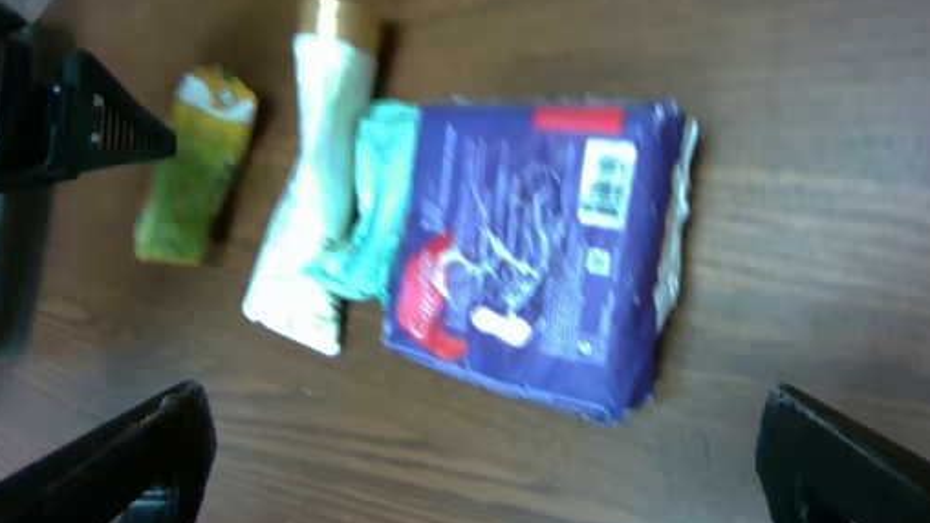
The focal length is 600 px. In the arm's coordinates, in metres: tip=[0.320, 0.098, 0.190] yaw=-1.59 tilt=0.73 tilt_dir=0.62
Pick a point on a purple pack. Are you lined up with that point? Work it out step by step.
Purple pack: pixel (537, 273)
Where the gripper would land if lowered straight down: (692, 330)
Offset right in the image ≈ -0.051 m
Offset up in the image ≈ 0.025 m
Image right, in the arm's axes = (cos(yaw), sin(yaw)) = (cos(-1.59), sin(-1.59)) = (-0.019, -1.000)
Image up, in the arm's axes = (-sin(yaw), cos(yaw)) = (1.000, -0.019)
Move = offset right · image right + offset up · image up = -0.051 · (-0.019, -1.000) + 0.025 · (1.000, -0.019) = (0.026, 0.051) m
Target = tip + move = (0.320, 0.098) + (0.026, 0.051) = (0.346, 0.149) m
Length of the move = √(0.026² + 0.051²) = 0.057 m
Lined up (within 0.02 m)? 0.057 ≥ 0.02, so no
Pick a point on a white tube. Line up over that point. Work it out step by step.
White tube: pixel (290, 304)
Where the gripper would land if lowered straight down: (692, 330)
Offset right in the image ≈ -0.238 m
Offset up in the image ≈ 0.006 m
Image right, in the arm's axes = (cos(yaw), sin(yaw)) = (cos(-1.59), sin(-1.59)) = (-0.019, -1.000)
Image up, in the arm's axes = (-sin(yaw), cos(yaw)) = (1.000, -0.019)
Move = offset right · image right + offset up · image up = -0.238 · (-0.019, -1.000) + 0.006 · (1.000, -0.019) = (0.011, 0.238) m
Target = tip + move = (0.320, 0.098) + (0.011, 0.238) = (0.331, 0.336) m
Length of the move = √(0.011² + 0.238²) = 0.238 m
Lined up already (within 0.02 m)? 0.238 ≥ 0.02, so no
